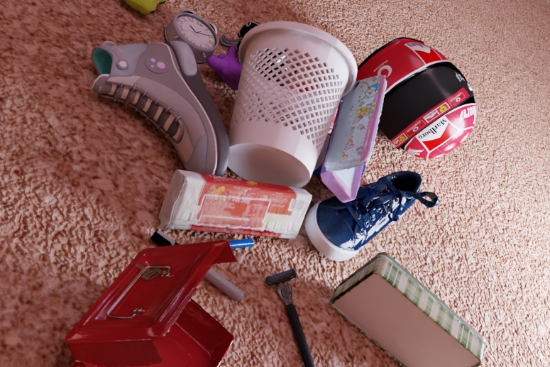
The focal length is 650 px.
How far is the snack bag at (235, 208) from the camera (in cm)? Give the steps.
Opposite edges: (164, 198), (307, 210)
Physical size ≈ 19.9 cm
Size in the image = √((307 − 164)² + (210 − 198)²) = 144 px
Distance from the camera = focal length × physical size ÷ size in the image = 650 × 19.9 ÷ 144 = 89.8 cm
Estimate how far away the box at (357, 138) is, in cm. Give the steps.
Opposite edges: (378, 75), (340, 201)
Physical size ≈ 21.2 cm
Size in the image = √((378 − 340)² + (201 − 75)²) = 132 px
Distance from the camera = focal length × physical size ÷ size in the image = 650 × 21.2 ÷ 132 = 104.4 cm
